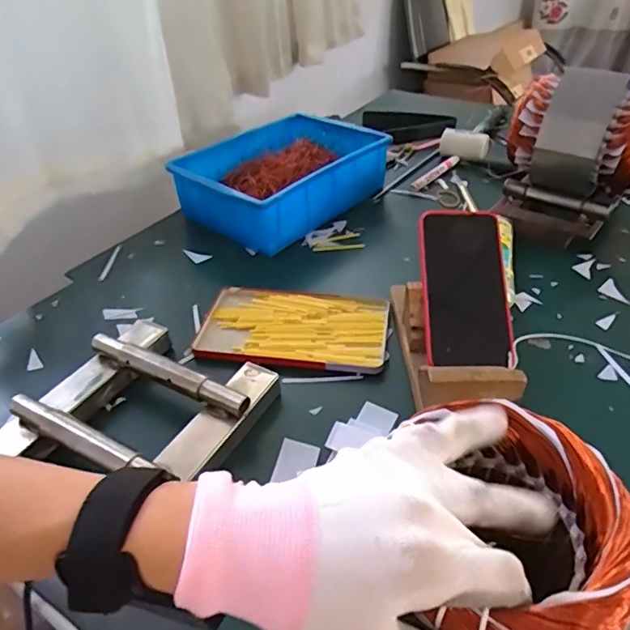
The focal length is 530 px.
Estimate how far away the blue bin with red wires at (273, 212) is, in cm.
78.6
